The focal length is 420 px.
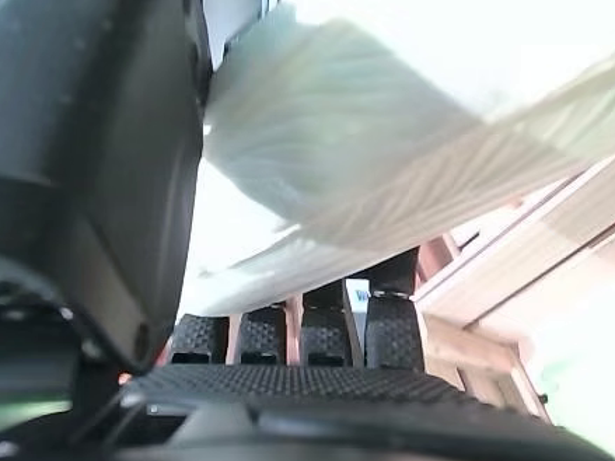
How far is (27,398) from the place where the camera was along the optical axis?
51 mm

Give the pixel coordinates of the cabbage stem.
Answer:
(432,94)

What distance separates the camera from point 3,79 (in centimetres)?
5.6

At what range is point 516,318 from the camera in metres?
0.446

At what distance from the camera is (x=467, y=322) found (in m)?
0.441

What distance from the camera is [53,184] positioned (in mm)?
50

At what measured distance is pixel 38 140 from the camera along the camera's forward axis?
0.052 meters

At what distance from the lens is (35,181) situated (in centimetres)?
4.9
